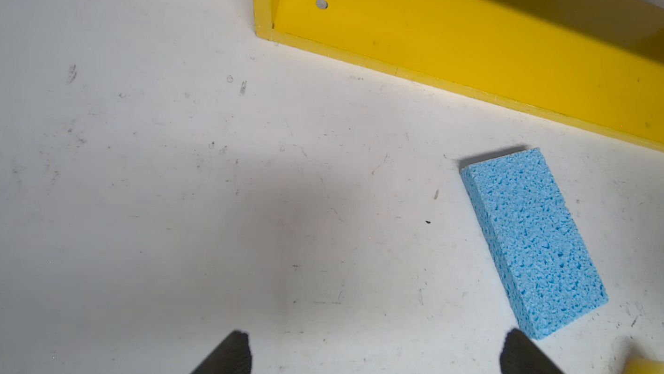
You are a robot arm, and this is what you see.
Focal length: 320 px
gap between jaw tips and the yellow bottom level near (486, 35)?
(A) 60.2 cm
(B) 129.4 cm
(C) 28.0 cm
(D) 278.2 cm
(C) 28.0 cm
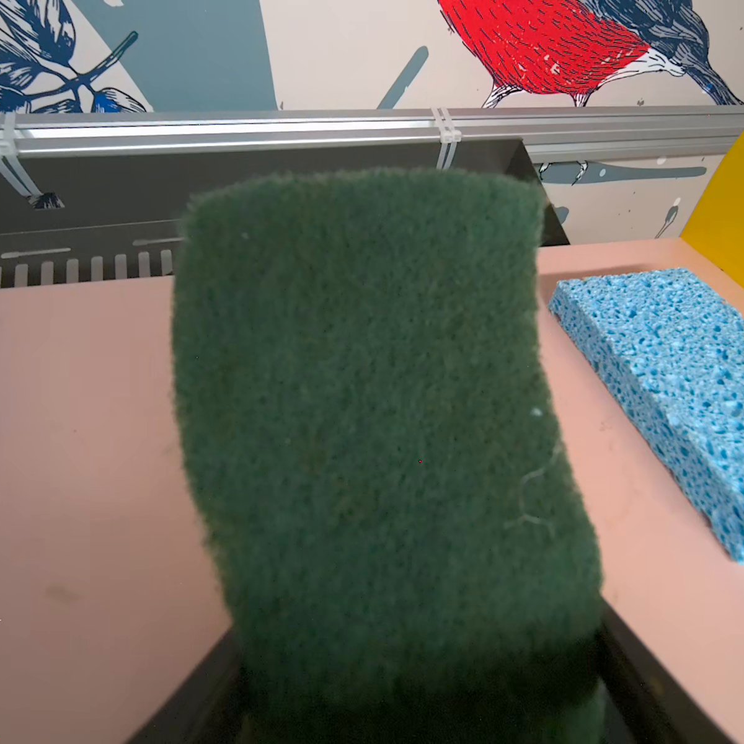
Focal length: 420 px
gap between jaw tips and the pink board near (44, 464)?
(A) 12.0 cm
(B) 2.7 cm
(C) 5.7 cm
(A) 12.0 cm
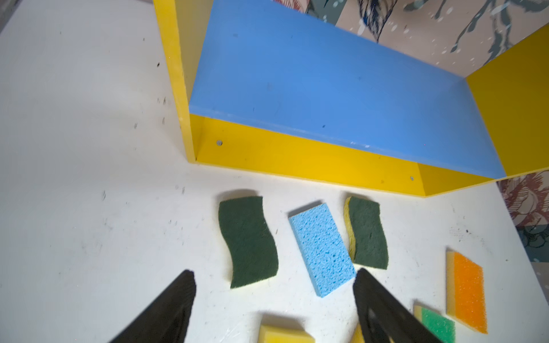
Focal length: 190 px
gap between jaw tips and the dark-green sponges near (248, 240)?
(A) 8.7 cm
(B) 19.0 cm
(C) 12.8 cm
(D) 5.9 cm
(B) 19.0 cm
